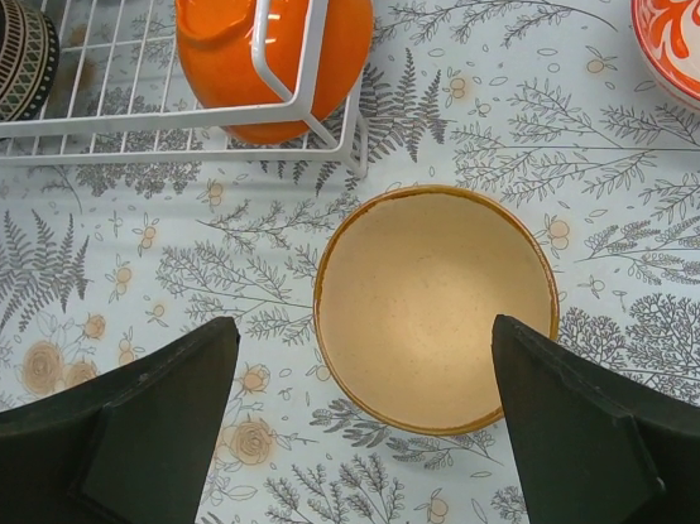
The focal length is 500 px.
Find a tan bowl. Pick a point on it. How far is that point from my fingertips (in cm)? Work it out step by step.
Where the fingertips would meet: at (363, 328), depth ≈ 14.9 cm
Tan bowl: at (422, 268), depth ≈ 25.6 cm
Forward = object depth − fingertip depth = 25.6 − 14.9 = 10.7 cm
Right of the fingertips ≈ 2.9 cm
Down from the fingertips ≈ -1.7 cm
Total distance = √(forward² + right² + down²) = √(10.7² + 2.9² + (-1.7)²) = 11.2 cm
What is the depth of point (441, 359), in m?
0.26
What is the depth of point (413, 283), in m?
0.26
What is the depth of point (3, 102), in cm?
34.1
